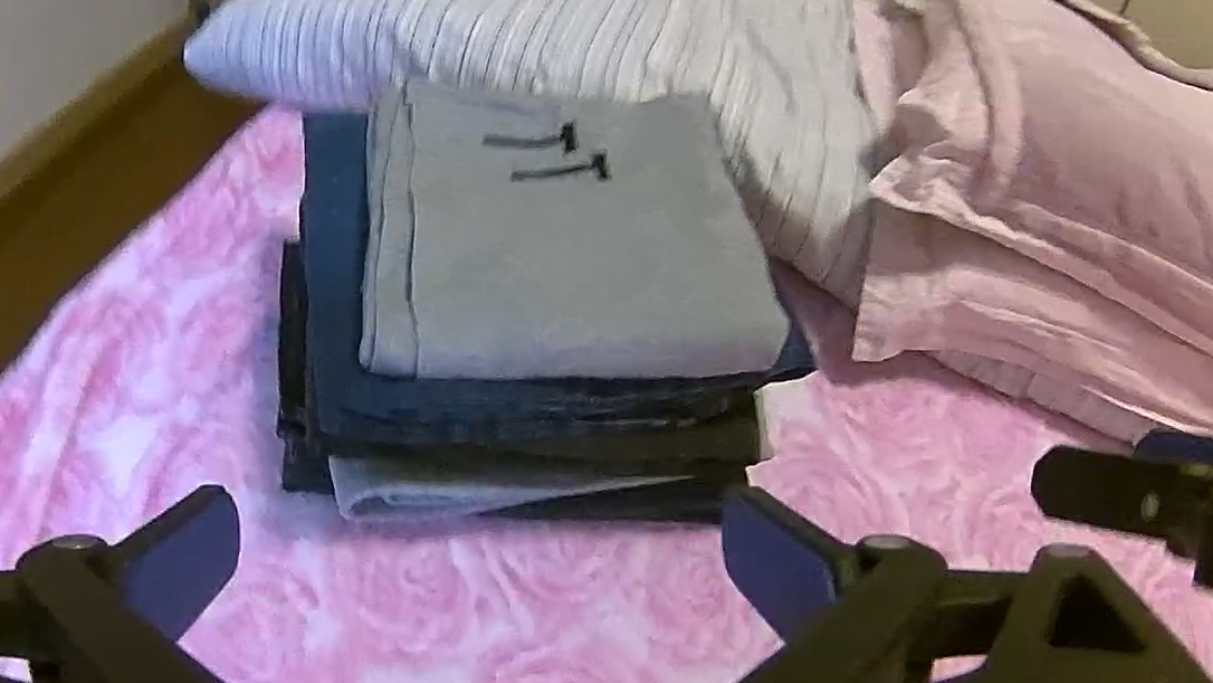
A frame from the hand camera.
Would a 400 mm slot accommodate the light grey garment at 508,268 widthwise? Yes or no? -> Yes
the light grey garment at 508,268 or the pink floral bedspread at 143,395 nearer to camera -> Looking at the light grey garment at 508,268 and the pink floral bedspread at 143,395, what sits nearer the lens is the light grey garment.
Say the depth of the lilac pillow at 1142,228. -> The distance between the lens and the lilac pillow at 1142,228 is 494 mm.
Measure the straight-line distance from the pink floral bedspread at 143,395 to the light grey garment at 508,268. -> In the real scene, the pink floral bedspread at 143,395 and the light grey garment at 508,268 are separated by 273 mm, point to point.
